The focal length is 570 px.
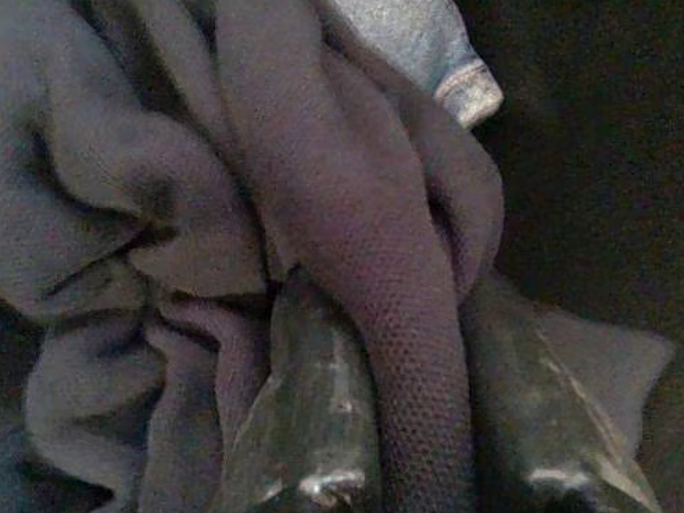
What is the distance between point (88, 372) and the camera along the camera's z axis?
0.330 ft

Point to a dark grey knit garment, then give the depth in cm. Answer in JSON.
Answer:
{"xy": [107, 198], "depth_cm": 8.4}

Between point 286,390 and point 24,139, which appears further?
point 24,139

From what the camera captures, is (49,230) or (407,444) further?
(49,230)

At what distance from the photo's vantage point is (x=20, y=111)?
8.7 centimetres

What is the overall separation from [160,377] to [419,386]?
0.056m

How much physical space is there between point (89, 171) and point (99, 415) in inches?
1.75

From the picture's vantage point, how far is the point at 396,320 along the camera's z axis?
6.5cm

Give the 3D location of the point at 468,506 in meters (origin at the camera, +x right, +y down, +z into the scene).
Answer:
(0.014, 0.027, 0.061)

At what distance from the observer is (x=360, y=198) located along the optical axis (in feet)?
0.225

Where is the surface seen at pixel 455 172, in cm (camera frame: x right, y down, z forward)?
(1.6, -1.2, 8.2)

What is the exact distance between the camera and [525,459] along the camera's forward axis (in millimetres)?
56

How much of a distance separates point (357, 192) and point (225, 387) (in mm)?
40

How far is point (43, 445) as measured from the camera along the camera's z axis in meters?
0.102

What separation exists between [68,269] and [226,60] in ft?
0.140

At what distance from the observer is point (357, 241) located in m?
0.067

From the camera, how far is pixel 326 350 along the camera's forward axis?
0.065 metres
